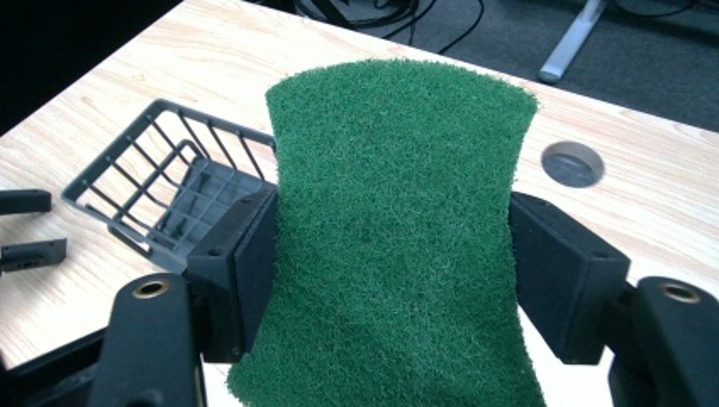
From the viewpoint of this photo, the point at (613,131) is 328 mm away.
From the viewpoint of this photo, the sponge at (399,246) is 81 mm away.
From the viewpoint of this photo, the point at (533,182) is 309 mm away.
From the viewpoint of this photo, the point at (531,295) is 81 mm away.
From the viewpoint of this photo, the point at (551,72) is 1197 mm away.
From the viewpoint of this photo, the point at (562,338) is 73 mm away.
